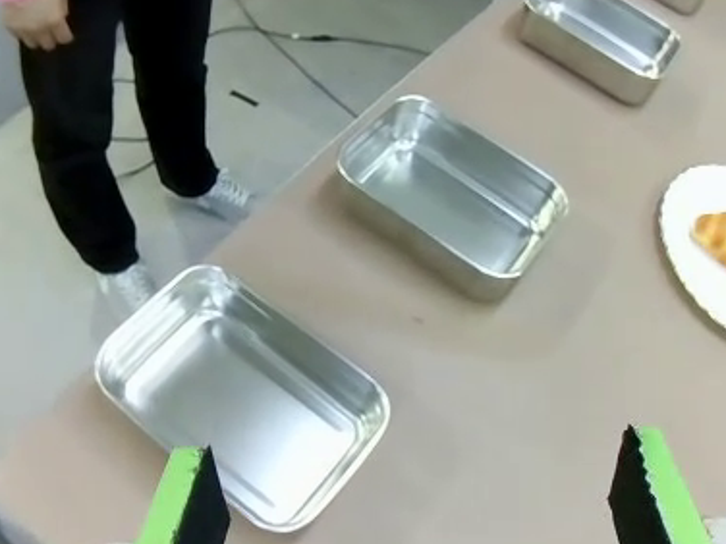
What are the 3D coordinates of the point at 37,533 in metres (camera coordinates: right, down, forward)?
(-0.230, 0.185, 0.436)

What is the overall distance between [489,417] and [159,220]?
1.29 meters

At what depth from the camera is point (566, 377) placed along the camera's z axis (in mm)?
563

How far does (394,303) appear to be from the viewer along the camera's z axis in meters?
0.58

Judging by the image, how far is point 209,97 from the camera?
188.3 cm

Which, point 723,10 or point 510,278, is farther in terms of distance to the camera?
point 723,10

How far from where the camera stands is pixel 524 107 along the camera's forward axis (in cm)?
72.2

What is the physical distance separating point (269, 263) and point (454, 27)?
1823 millimetres

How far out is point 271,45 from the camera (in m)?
2.02

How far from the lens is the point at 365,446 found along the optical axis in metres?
0.46

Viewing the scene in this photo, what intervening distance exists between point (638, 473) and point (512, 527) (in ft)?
1.32

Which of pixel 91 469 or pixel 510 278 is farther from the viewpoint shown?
pixel 510 278

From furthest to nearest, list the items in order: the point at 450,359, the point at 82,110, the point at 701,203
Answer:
the point at 82,110 → the point at 701,203 → the point at 450,359

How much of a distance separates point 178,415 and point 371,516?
158mm

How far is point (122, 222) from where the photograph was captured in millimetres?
1403

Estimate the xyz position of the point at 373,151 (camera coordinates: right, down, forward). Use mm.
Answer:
(10, -109, 630)

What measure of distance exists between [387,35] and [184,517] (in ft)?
7.01

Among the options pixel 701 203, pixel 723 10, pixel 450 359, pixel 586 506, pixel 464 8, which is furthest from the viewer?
pixel 464 8

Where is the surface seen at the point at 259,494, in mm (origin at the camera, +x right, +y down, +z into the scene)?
(-73, 157, 474)

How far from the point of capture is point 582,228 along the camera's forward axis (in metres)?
0.65

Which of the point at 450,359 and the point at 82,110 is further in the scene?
the point at 82,110

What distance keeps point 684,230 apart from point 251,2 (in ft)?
5.92

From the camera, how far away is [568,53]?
747 millimetres
